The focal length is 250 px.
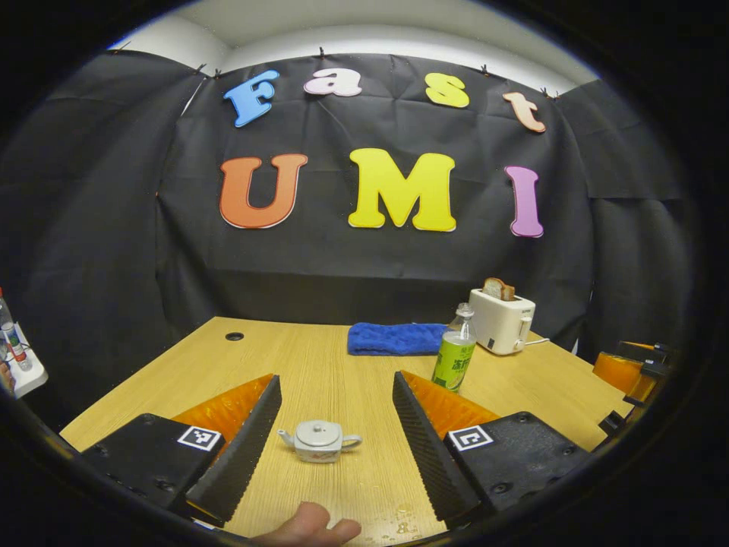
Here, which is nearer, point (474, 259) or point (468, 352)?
point (468, 352)

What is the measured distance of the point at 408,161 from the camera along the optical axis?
2.300ft

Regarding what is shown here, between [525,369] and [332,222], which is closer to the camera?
[525,369]

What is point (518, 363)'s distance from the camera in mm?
464

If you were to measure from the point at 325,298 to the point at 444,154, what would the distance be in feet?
2.221

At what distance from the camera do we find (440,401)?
102 mm

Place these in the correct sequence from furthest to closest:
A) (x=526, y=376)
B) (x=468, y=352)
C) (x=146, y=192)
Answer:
(x=146, y=192) > (x=526, y=376) > (x=468, y=352)

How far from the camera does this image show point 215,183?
66.5 cm

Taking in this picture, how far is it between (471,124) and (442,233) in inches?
20.61

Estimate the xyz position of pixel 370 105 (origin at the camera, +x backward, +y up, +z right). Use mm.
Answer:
(-673, 683, 47)

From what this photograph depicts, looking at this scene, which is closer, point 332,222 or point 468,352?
point 468,352

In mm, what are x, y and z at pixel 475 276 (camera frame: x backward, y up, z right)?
(-713, -7, 354)

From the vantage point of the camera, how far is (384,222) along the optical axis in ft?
2.334

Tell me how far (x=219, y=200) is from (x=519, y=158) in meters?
1.056

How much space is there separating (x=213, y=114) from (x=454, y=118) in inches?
37.14

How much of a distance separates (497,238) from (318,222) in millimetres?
561

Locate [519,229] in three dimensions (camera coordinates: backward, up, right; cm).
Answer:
(-66.5, 16.2, 51.2)

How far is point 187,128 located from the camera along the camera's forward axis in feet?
1.943

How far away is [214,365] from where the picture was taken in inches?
16.47

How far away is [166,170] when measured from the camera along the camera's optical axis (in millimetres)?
587

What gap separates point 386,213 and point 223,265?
544 mm

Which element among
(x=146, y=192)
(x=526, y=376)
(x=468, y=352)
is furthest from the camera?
(x=146, y=192)

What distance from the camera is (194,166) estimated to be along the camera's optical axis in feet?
2.063
